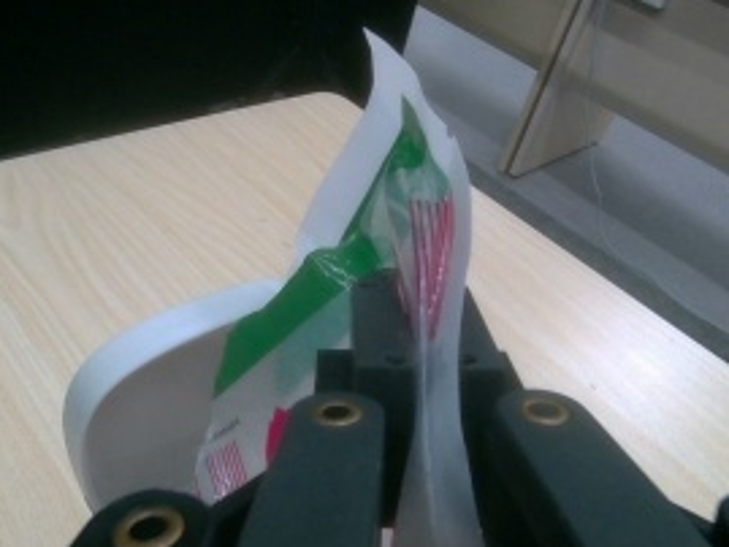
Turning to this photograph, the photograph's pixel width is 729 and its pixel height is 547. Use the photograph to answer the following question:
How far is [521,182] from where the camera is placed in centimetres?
191.4

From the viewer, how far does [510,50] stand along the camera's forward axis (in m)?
1.74

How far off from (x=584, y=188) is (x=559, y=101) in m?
0.34

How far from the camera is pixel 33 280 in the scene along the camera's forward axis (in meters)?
0.36

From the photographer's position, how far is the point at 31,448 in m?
0.28

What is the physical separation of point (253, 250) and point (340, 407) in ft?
1.18

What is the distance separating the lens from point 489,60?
8.150ft

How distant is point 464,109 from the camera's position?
2.20m

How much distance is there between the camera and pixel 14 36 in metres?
0.65

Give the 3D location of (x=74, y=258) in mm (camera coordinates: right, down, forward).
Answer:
(-191, -10, 381)

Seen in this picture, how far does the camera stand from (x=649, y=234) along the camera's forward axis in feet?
6.08

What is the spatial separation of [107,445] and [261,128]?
44.8 centimetres

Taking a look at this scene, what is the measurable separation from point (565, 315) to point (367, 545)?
42.1cm

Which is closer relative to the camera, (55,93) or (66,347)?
(66,347)

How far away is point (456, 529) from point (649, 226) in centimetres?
202.5

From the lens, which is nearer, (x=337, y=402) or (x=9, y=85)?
(x=337, y=402)

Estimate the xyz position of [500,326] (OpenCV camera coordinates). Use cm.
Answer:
(9.6, 3.8, 42.2)

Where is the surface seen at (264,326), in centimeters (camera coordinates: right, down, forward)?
(-2.2, 1.2, 12.8)

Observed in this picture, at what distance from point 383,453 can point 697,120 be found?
1.68m

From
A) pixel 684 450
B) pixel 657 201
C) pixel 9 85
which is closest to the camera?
pixel 684 450

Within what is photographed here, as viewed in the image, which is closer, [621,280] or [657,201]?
[621,280]

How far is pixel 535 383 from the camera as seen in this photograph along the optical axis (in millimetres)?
389

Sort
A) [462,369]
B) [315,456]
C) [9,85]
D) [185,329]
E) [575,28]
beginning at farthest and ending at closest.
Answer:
[575,28] > [9,85] > [185,329] > [462,369] > [315,456]
